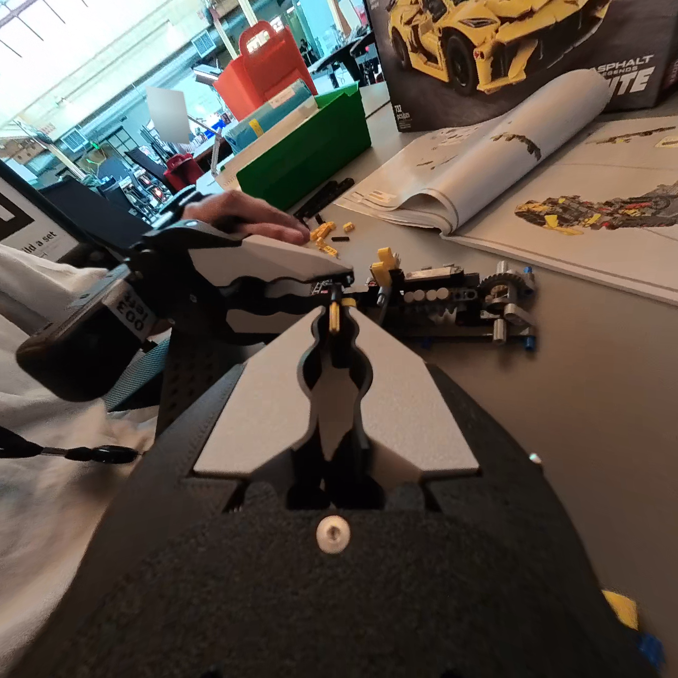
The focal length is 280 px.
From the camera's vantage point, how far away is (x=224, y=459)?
6.6cm

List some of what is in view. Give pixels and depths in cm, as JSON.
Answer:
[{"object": "table", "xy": [587, 385], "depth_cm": 15.4}, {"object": "partly built chassis", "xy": [458, 304], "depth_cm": 20.4}]

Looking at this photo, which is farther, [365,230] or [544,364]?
[365,230]

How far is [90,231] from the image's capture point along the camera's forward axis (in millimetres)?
1087

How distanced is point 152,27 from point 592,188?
267.56 inches

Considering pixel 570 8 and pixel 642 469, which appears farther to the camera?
pixel 570 8

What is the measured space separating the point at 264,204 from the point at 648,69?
0.361 m

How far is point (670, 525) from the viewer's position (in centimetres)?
11.2

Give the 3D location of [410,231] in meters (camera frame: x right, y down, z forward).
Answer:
(0.082, -0.123, 0.325)

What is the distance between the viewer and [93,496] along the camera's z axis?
0.241 metres

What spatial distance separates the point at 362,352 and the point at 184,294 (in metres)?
0.155

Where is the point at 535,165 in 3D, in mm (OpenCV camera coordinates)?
(189, -167, 274)

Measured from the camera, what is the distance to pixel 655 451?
12.6 cm

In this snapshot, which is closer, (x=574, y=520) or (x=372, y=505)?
(x=574, y=520)

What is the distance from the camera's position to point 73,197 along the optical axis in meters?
1.184

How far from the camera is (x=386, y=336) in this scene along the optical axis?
4.28 inches

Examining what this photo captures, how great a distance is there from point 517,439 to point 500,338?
0.196 ft

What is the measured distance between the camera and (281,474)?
0.222 feet
